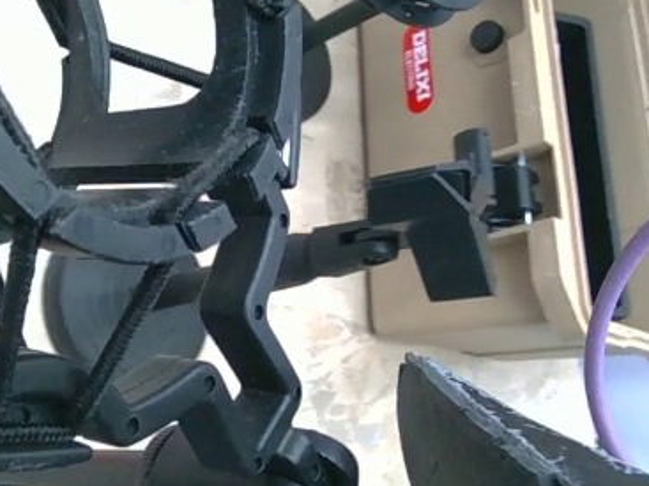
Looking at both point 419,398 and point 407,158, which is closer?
point 419,398

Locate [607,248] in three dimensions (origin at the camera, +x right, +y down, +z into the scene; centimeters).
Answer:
(23.6, 0.4, 68.2)

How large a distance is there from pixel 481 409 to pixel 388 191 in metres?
0.158

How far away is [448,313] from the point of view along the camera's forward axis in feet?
1.823

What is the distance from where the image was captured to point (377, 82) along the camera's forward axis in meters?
0.643

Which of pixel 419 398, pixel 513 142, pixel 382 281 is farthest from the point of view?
pixel 382 281

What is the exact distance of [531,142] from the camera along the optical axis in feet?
1.660

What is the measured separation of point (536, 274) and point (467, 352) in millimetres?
213

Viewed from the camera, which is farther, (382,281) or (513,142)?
(382,281)

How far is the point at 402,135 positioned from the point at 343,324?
0.514 ft

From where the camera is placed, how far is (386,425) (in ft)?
1.971

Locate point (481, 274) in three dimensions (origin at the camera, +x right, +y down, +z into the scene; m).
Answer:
(0.059, 0.012, 0.301)

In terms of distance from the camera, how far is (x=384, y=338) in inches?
24.39

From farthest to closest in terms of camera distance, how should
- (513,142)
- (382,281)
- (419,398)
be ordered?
(382,281), (513,142), (419,398)

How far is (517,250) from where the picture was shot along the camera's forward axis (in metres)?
0.508

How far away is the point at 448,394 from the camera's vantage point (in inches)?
4.76

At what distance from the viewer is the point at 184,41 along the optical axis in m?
0.516

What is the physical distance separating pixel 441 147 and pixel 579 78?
8.49 inches

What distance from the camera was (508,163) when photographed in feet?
1.692

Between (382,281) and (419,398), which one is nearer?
(419,398)

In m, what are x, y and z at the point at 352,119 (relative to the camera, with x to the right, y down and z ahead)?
(0.021, -0.104, 0.646)

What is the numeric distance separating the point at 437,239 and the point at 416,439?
0.162m

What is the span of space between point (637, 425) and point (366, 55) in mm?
514
